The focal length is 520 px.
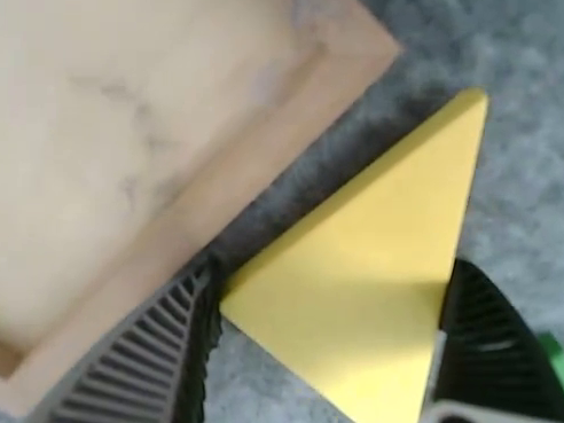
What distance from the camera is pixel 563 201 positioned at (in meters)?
0.114

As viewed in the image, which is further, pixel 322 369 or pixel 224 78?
pixel 322 369

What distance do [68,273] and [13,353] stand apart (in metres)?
0.028

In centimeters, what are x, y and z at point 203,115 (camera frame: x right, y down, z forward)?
(-1.6, -1.9, 10.4)

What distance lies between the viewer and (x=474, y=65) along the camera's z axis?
0.346 ft

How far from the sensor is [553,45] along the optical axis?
10.3 centimetres

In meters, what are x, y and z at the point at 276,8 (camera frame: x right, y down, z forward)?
(-0.001, -0.038, 0.098)

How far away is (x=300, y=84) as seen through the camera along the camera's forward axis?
10.2 centimetres

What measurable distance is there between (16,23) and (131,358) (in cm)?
6.6

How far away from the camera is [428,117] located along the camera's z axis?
0.362 ft

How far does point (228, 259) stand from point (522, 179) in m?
0.070

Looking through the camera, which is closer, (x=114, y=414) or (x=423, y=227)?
(x=114, y=414)

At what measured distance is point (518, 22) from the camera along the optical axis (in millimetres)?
102

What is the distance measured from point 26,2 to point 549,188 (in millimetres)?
113

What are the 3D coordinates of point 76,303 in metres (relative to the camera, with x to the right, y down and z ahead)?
(-0.049, 0.022, 0.125)

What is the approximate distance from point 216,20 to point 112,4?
0.063 ft

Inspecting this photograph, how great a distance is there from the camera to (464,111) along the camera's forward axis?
9.9 cm

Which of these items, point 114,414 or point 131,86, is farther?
point 131,86

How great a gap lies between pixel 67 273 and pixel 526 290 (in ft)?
0.362

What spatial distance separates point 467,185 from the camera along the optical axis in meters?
0.105

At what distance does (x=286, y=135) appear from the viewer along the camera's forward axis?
105 mm
